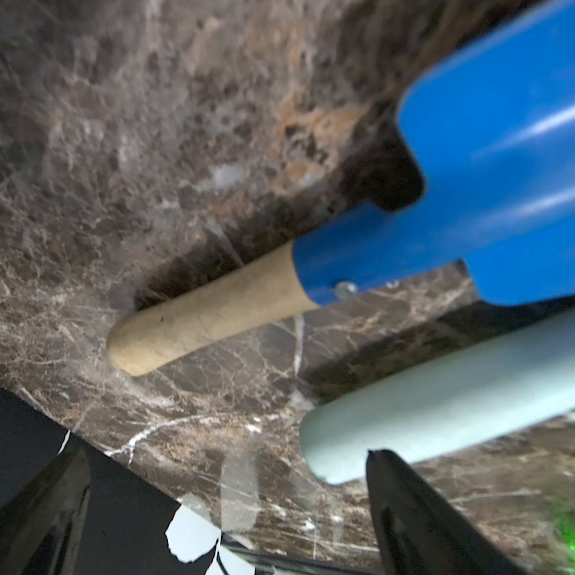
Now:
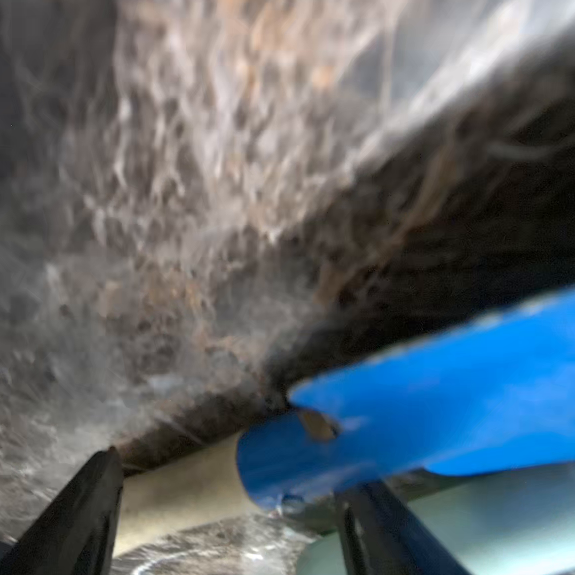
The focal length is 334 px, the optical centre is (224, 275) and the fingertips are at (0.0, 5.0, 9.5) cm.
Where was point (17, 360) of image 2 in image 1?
[84, 135]
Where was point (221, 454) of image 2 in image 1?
[273, 254]
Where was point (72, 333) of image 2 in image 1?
[151, 97]
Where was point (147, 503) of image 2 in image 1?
[185, 310]
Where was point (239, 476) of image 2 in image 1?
[294, 266]
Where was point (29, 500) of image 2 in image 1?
[51, 338]
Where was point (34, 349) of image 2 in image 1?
[106, 119]
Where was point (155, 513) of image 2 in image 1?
[192, 317]
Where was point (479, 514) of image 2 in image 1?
[522, 355]
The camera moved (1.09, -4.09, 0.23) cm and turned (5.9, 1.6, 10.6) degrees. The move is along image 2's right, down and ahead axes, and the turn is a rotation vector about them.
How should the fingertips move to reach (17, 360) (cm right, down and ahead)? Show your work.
Match in image 1: (84, 135)
Lens distortion: small, but non-square pixels can throw off triangulation
Depth by eye ≈ 9.3 cm
Right of the camera ≈ -5.8 cm
Down from the camera ≈ 2.2 cm
Offset = (right, down, depth) − fingertips = (-5.8, 2.2, 9.3) − (0.0, 5.0, 9.5) = (-5.8, -2.8, -0.2) cm
Between the fingers? no
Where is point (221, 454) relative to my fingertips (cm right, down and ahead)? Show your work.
Match in image 1: (273, 254)
Lens distortion: small
Corrected for the turn = (273, 254) rotated by (-5.9, -1.6, -10.6) degrees = (262, 281)
Parallax in y = 281 − 454 = -173 px
Pixels from centre = 281 − 275 = 6 px
Depth = (focal length × move down − pixels from centre × move ahead) / parallax = (334 × (-4.09) − 6 × 0.23) / (-173) = (-1366.06 − 1.38) / (-173) = -1367.44 / (-173) = 7.9 cm
Right of the camera ≈ -0.1 cm
Down from the camera ≈ 4.0 cm
Offset = (right, down, depth) − fingertips = (-0.1, 4.0, 7.9) − (0.0, 5.0, 9.5) = (-0.1, -1.0, -1.6) cm
Between the fingers? maybe
